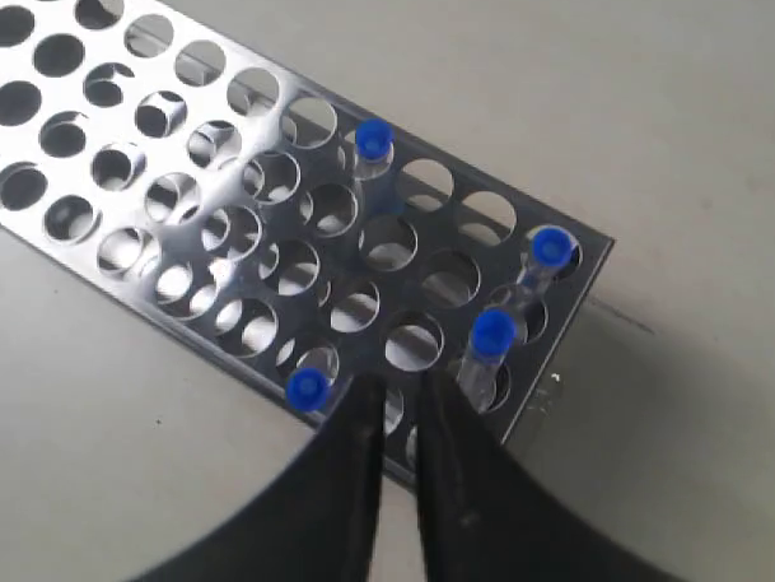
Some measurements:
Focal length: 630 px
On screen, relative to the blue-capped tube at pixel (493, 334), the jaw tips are lower.
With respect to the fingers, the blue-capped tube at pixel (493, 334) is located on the right.
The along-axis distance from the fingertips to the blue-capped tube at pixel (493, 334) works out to 5 cm.
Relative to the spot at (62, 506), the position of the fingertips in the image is higher.
